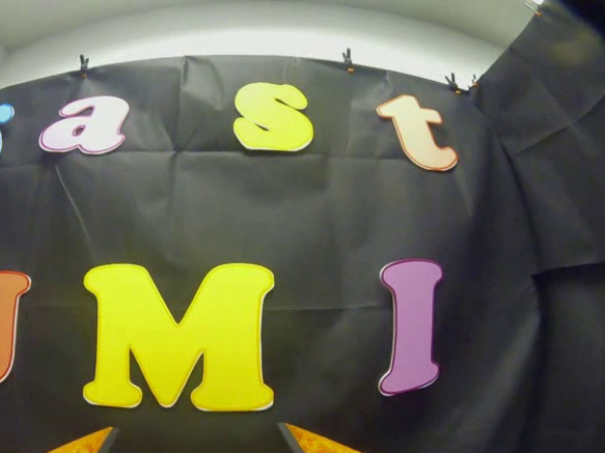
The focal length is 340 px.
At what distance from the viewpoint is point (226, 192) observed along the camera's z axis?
0.633m

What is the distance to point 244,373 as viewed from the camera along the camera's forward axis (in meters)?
0.488

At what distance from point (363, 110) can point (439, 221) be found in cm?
38.0

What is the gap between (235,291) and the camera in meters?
0.538

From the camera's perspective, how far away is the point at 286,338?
530mm

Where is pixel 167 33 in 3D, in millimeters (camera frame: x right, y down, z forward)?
(-451, -940, 1088)

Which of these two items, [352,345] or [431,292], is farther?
[431,292]

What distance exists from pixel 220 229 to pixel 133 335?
0.263 meters

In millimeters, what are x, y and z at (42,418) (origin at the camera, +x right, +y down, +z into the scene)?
(-438, 380, 354)

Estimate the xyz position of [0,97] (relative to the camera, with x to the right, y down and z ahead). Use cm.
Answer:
(-77.6, -48.4, 58.6)

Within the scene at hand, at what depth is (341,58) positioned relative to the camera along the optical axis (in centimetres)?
93.8

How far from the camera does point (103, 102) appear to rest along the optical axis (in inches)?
26.61

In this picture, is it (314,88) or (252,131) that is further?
(314,88)

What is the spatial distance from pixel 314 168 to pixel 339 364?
44.9cm

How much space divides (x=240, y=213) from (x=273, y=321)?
0.773 feet

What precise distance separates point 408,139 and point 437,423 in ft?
2.460

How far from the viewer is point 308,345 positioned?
0.535m

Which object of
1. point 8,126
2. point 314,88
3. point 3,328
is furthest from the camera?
point 314,88

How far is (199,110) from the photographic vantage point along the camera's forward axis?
709 millimetres

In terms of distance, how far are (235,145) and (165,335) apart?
0.463m

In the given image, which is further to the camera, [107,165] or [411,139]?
[411,139]

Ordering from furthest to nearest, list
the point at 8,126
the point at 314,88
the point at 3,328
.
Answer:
the point at 314,88 → the point at 8,126 → the point at 3,328

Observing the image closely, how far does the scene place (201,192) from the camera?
2.029 feet
